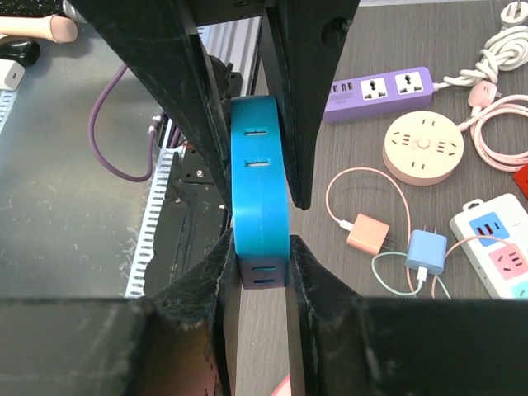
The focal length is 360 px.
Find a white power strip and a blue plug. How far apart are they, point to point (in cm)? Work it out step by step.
White power strip: at (497, 218), depth ≈ 42.4 cm
Blue plug: at (426, 242), depth ≈ 43.1 cm
Difference across the image ≈ 8.8 cm
Depth difference = 43.1 - 42.4 = 0.7 cm
Straight-line distance = √(difference across the image² + depth difference²) = √(8.8² + 0.7²) = 8.8 cm
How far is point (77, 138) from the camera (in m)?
0.625
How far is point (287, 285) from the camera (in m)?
0.116
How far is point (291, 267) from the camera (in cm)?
10.4
